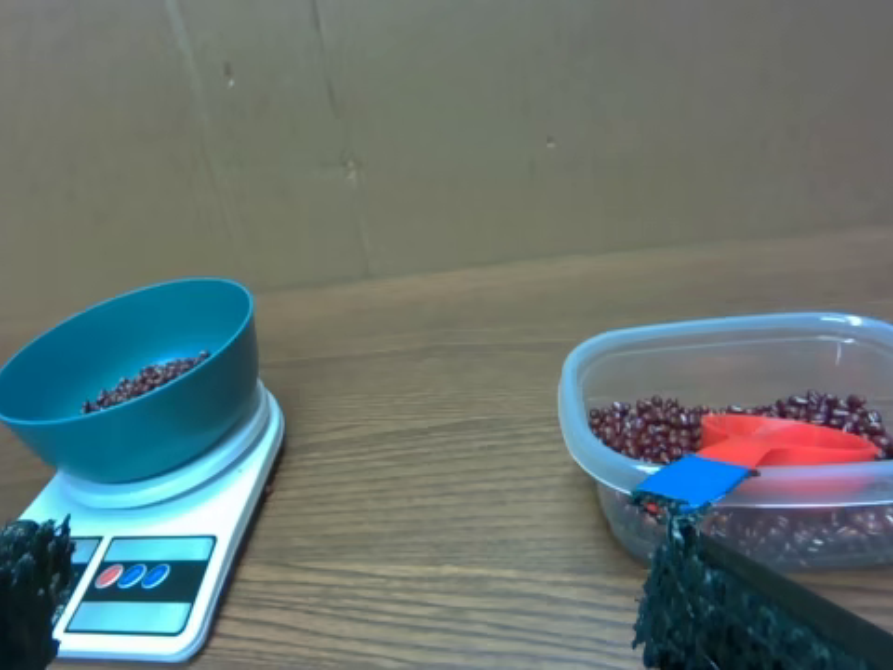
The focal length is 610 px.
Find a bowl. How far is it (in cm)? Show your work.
Location: (127, 443)
Opposite edges: (23, 442), (254, 326)
Span in the image = sqrt((254 - 23)^2 + (442 - 326)^2) = 258 px
Real span ≈ 14.0 cm
Depth = focal length * real span / span in the image = 610 * 14.0 / 258 = 33.1 cm
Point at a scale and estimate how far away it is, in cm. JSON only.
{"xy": [159, 529], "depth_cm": 34.1}
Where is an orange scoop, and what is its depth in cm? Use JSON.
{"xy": [746, 440], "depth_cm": 25.5}
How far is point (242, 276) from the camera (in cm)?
67.9
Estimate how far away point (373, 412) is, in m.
0.436
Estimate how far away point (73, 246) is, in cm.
70.6
